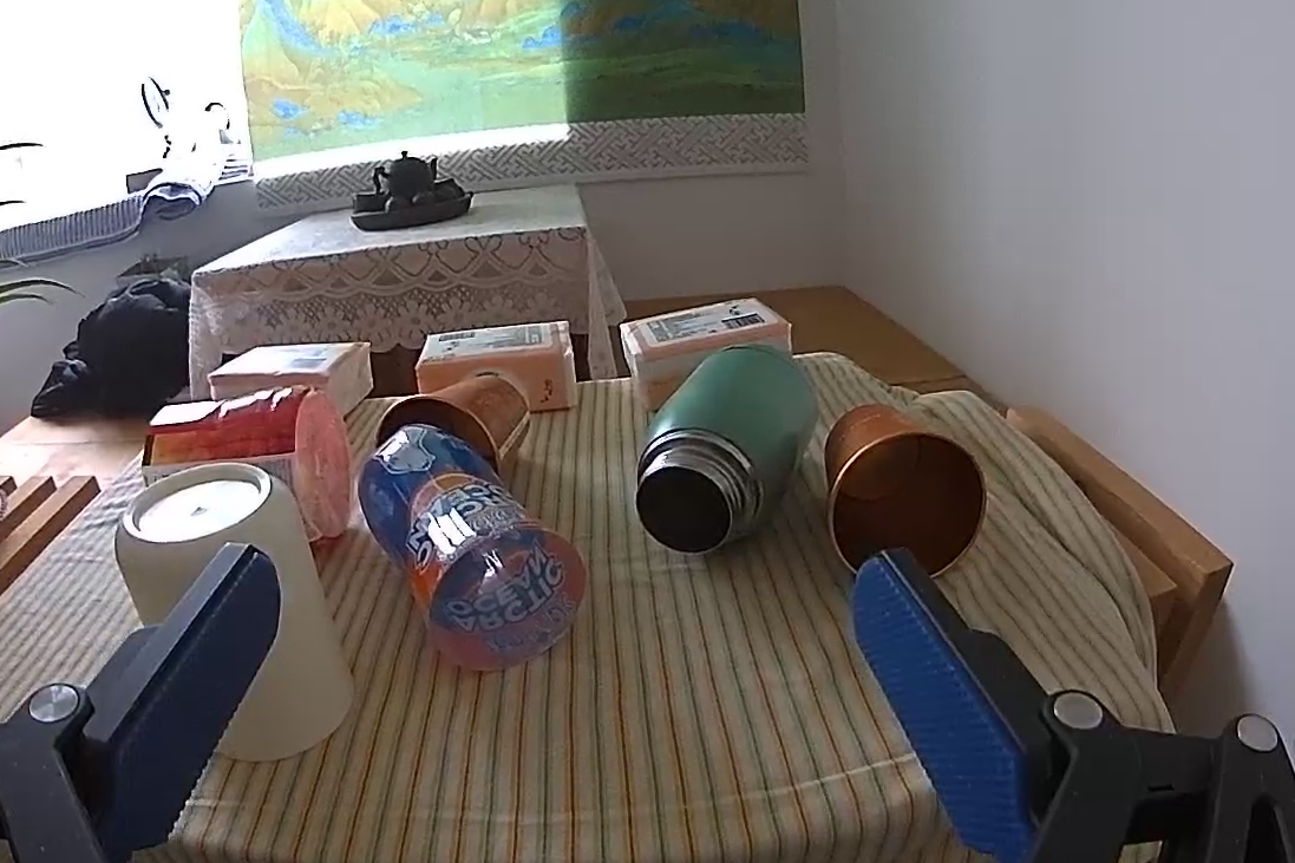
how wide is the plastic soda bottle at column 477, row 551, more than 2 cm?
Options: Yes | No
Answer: Yes
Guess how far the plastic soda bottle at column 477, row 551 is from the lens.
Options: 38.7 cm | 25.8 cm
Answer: 25.8 cm
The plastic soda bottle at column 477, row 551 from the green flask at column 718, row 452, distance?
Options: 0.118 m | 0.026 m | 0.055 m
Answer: 0.118 m
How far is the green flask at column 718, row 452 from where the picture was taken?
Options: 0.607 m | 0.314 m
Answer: 0.314 m
